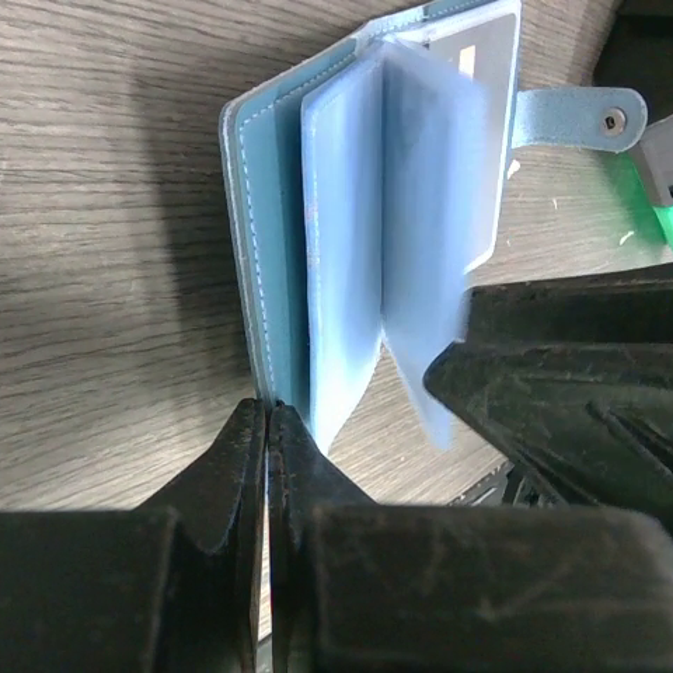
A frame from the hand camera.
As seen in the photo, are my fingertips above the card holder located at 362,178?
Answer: no
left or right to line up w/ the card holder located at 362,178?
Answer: right
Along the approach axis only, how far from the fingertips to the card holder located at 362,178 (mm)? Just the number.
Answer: 38
